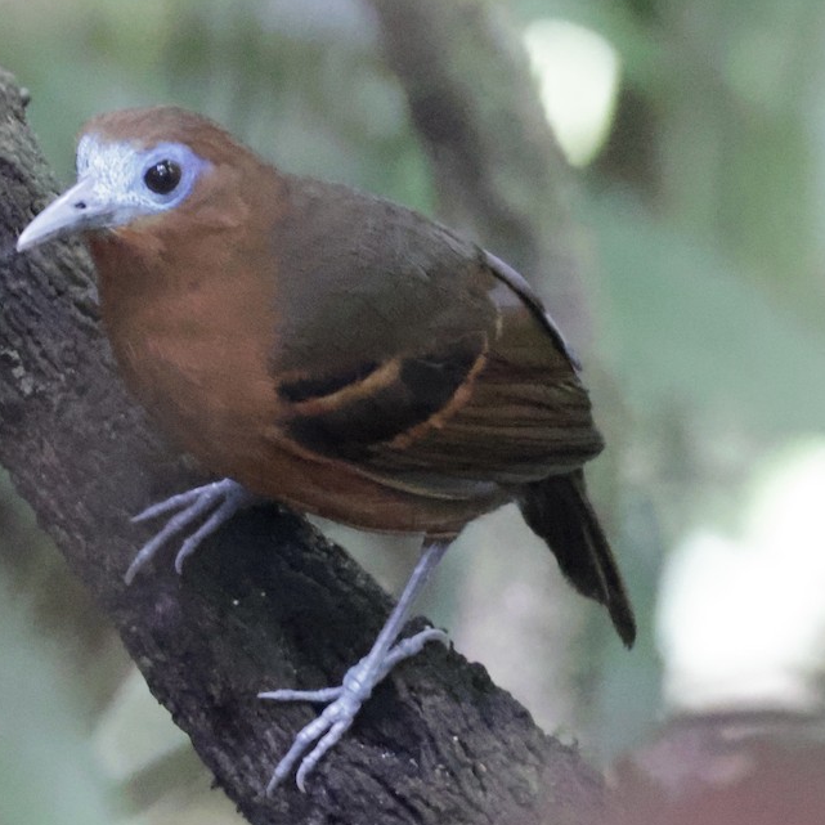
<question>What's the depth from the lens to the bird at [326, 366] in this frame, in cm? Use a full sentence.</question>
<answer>Seen from the camera, the bird at [326, 366] lies at a depth of 39.3 cm.</answer>
